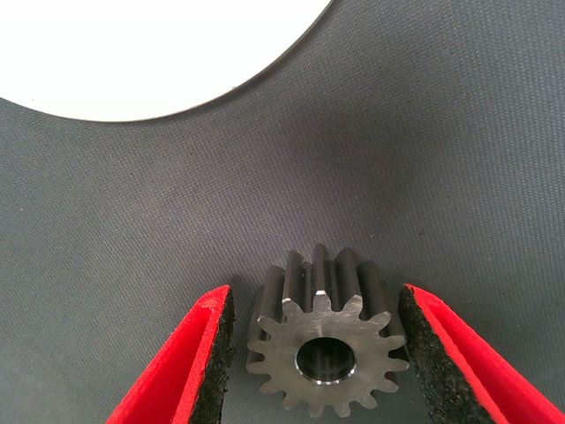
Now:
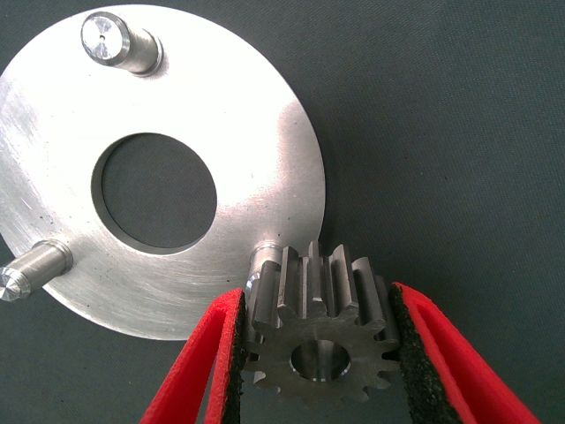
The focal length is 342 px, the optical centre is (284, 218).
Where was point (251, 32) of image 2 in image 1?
out of view
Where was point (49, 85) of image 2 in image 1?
out of view
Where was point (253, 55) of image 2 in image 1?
out of view
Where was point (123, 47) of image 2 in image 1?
out of view
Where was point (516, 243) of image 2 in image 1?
out of view
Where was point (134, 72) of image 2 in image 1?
out of view
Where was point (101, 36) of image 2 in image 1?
out of view
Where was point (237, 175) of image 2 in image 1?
out of view
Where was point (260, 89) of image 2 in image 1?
out of view
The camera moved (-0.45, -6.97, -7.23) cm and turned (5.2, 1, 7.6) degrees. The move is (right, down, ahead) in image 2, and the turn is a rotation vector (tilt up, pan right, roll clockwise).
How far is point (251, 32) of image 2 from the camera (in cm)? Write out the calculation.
Same point in image 1: out of view, so can't triangulate
Estimated depth ~ 12.4 cm
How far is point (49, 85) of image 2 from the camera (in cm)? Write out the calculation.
Same point in image 1: out of view, so can't triangulate
Estimated depth ~ 12.5 cm
